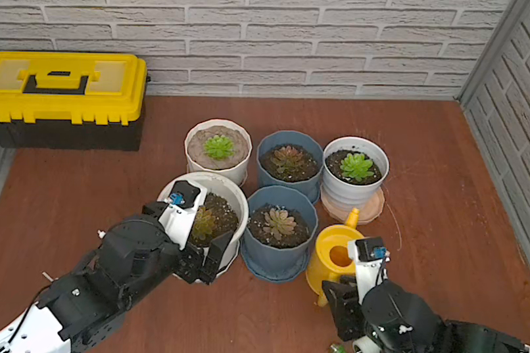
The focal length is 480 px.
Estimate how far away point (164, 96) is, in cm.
125.3
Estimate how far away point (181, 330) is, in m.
0.860
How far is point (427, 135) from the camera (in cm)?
116.6
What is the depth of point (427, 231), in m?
0.995
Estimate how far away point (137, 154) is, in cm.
111.4
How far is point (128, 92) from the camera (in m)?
0.993
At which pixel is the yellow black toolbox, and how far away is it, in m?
(95, 102), 1.022 m
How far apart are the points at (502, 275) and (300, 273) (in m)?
0.400
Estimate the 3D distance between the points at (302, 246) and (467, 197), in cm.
46.3
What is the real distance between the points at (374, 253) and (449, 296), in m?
0.355
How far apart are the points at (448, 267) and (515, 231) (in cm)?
23.7
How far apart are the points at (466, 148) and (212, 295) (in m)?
0.704
